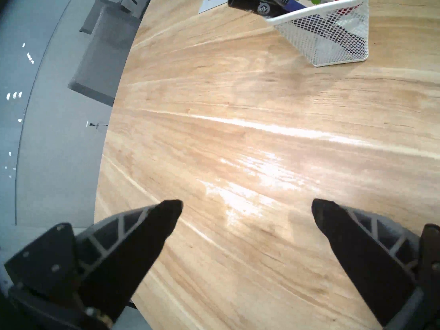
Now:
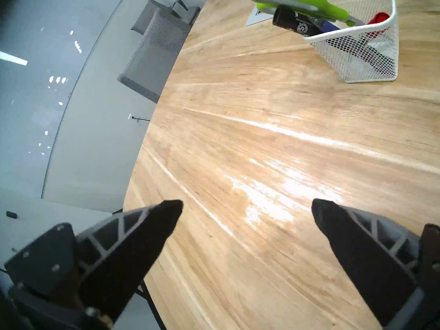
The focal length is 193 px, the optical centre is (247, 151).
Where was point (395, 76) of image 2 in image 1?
[366, 56]
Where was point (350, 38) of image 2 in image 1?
[319, 17]
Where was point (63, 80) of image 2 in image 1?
[19, 95]
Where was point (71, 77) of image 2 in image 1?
[25, 90]
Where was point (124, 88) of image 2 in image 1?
[77, 95]
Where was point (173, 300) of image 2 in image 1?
[165, 315]
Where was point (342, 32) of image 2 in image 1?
[309, 10]
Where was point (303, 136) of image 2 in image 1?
[275, 129]
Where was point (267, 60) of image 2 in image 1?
[226, 49]
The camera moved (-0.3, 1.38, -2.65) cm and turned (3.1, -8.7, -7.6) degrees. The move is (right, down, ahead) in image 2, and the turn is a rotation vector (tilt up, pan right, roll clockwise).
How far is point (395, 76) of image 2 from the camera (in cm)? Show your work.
Match in image 1: (366, 56)
Lens distortion: too large to triangulate
Depth ≈ 21.2 cm
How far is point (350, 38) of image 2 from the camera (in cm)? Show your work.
Match in image 1: (319, 17)
Lens distortion: too large to triangulate
Depth ≈ 16.8 cm
